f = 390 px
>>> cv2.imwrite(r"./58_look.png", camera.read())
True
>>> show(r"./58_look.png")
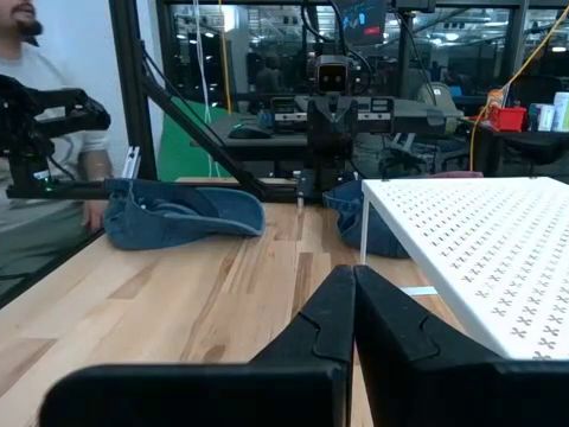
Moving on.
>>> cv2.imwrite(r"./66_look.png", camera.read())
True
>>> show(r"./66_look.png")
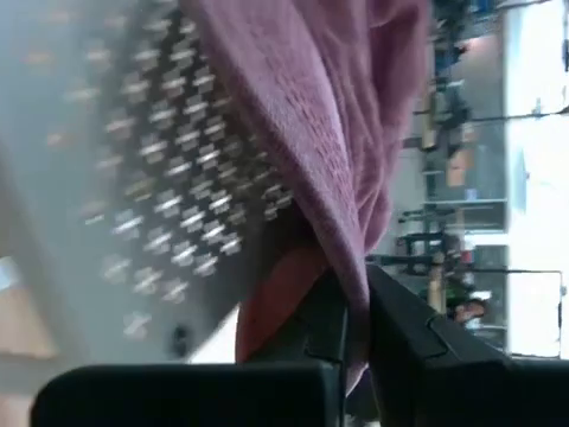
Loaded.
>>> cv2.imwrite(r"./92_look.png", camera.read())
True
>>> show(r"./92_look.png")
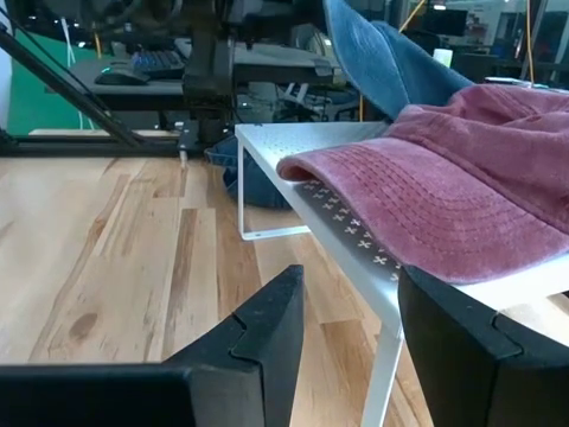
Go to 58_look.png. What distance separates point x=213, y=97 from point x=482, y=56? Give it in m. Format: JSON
{"value_m": 2.50}

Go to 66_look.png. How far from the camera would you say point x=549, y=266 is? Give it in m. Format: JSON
{"value_m": 3.33}

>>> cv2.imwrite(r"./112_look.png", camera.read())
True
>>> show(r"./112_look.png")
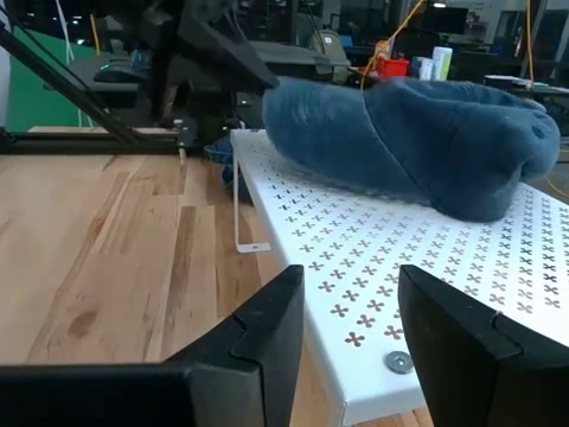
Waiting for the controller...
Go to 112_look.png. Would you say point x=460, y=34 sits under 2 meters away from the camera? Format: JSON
{"value": false}

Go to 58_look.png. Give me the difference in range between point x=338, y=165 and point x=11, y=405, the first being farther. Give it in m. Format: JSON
{"value_m": 0.43}

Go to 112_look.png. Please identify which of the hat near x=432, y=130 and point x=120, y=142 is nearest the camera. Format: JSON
{"value": "hat near x=432, y=130"}

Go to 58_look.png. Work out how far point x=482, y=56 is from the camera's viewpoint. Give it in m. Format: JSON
{"value_m": 3.29}

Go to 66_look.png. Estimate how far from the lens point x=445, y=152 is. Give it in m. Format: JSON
{"value_m": 3.24}

